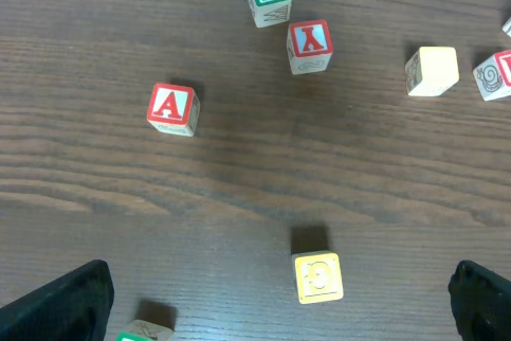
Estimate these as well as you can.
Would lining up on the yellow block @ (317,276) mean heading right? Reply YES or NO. YES
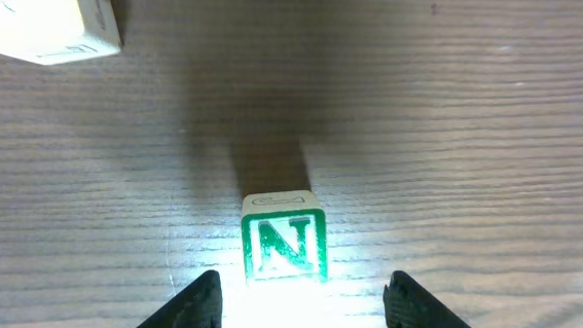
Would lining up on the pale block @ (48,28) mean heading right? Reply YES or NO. NO
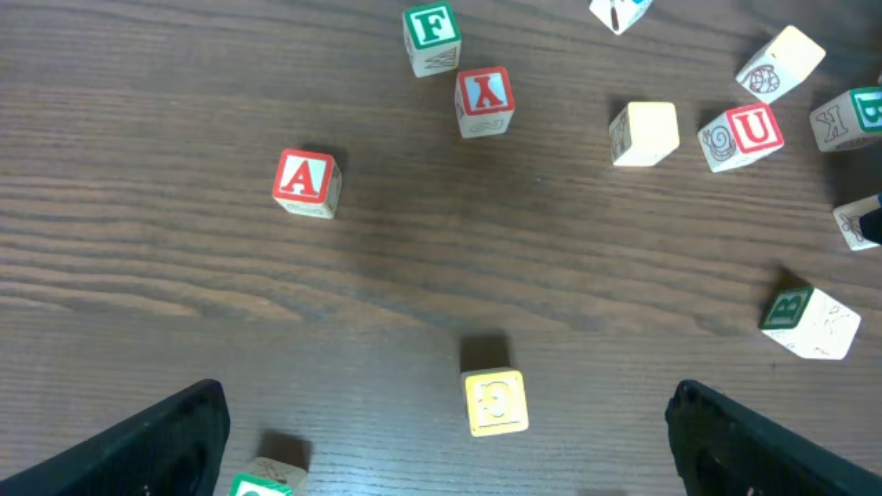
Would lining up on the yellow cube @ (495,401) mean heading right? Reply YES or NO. YES
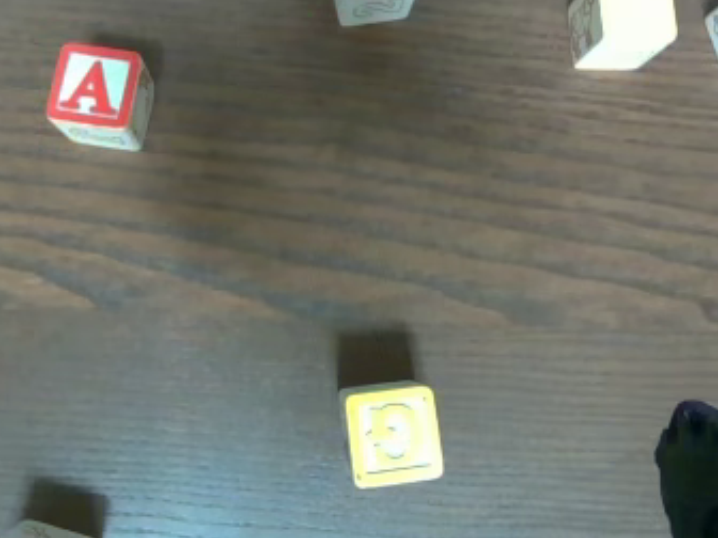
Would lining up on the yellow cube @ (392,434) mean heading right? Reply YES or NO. YES
